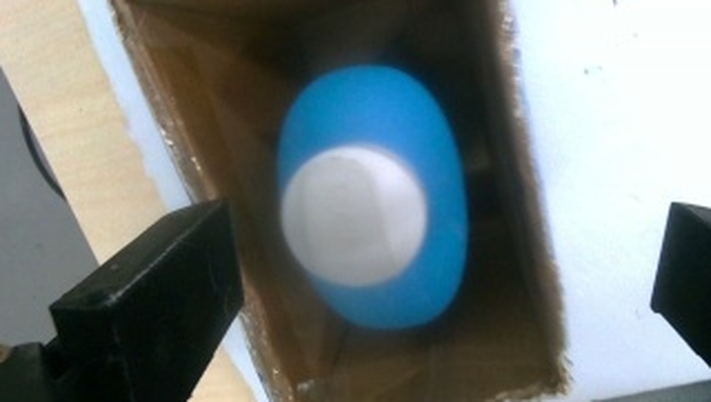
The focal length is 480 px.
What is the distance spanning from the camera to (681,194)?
0.274 meters

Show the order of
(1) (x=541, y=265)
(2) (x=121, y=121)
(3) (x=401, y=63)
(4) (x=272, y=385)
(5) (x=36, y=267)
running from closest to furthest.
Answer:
(1) (x=541, y=265) → (4) (x=272, y=385) → (3) (x=401, y=63) → (2) (x=121, y=121) → (5) (x=36, y=267)

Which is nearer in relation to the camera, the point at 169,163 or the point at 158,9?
the point at 158,9

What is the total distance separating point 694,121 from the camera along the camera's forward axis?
0.859ft

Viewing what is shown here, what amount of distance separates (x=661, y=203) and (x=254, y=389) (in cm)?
31.0

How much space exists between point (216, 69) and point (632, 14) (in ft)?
0.736

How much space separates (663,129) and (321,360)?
23.2 cm

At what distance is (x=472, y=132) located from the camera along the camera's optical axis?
0.280 meters

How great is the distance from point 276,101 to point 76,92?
192 millimetres

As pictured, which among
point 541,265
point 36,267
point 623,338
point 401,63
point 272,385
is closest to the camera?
point 541,265

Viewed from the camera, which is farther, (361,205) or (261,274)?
(261,274)

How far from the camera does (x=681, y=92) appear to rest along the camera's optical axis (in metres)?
0.259

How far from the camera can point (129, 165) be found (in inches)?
13.75

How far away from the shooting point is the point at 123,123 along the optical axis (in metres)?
0.340

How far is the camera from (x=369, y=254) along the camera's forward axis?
0.109 meters

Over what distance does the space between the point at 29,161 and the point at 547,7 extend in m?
1.191

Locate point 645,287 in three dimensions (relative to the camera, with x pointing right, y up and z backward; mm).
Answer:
(185, -55, -291)

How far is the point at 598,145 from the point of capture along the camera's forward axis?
0.275 meters

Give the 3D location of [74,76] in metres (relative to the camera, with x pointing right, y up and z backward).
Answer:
(-0.185, 0.083, -0.337)

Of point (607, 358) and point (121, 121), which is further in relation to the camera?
point (121, 121)

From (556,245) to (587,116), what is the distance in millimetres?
81

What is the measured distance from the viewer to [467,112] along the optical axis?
277 millimetres

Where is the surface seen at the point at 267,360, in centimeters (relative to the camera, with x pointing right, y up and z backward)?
(-2.8, -5.3, -16.1)
